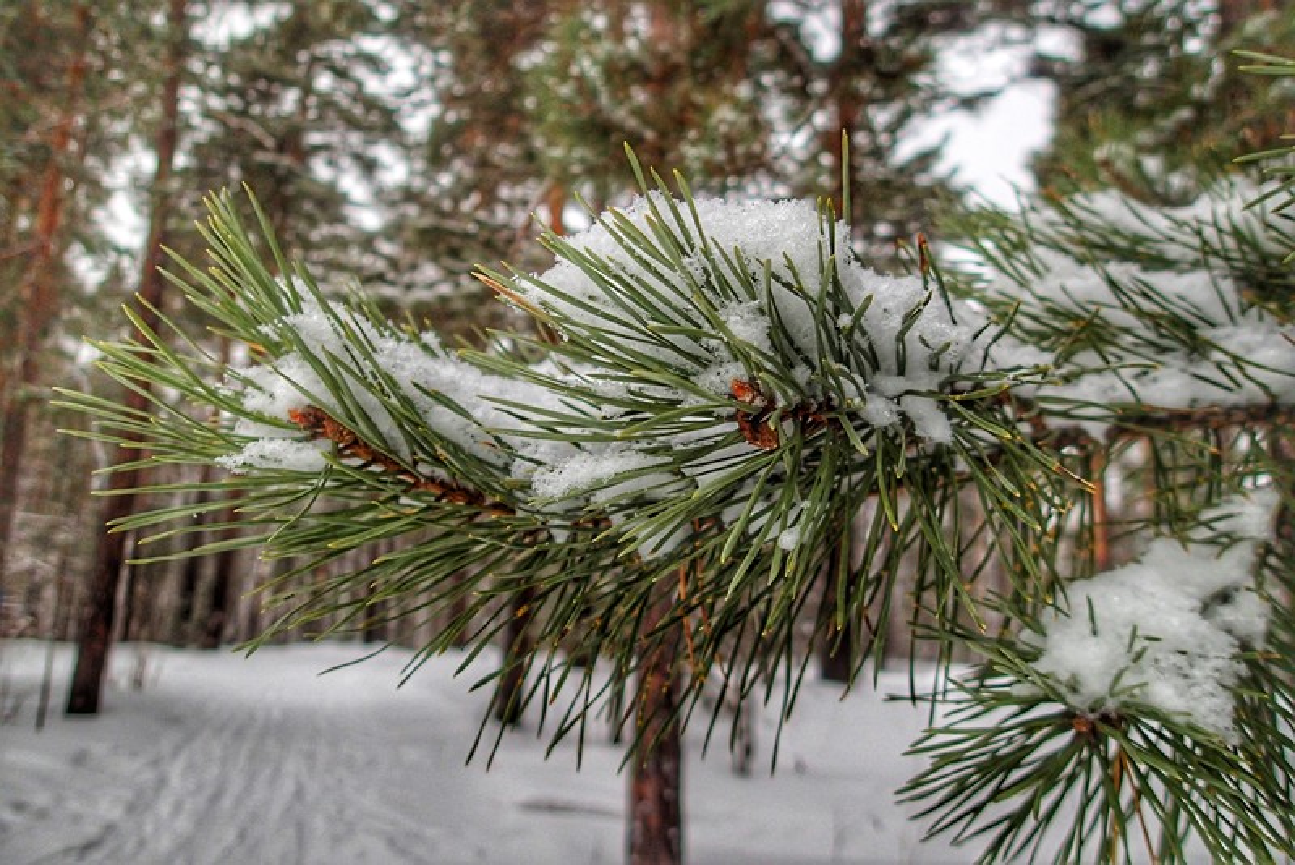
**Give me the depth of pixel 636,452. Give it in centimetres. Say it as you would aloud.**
nineteen centimetres

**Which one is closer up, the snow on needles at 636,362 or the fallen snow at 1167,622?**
the snow on needles

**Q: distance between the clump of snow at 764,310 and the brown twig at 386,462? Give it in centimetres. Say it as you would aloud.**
nine centimetres

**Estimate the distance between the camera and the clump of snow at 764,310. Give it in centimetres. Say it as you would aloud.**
eighteen centimetres

